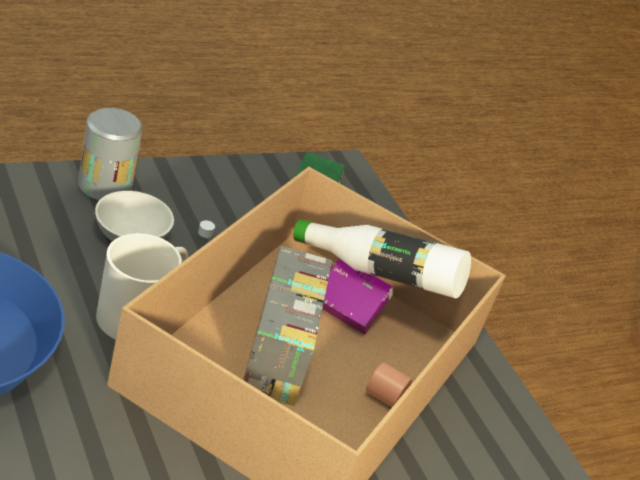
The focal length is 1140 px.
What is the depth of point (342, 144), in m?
3.615
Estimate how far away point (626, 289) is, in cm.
337.8
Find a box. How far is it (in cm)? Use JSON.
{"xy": [288, 325], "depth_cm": 130.4}
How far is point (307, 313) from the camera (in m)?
1.328
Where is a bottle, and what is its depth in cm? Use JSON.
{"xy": [392, 255], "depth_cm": 142.2}
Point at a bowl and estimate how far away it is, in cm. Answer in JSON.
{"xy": [133, 215], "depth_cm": 153.6}
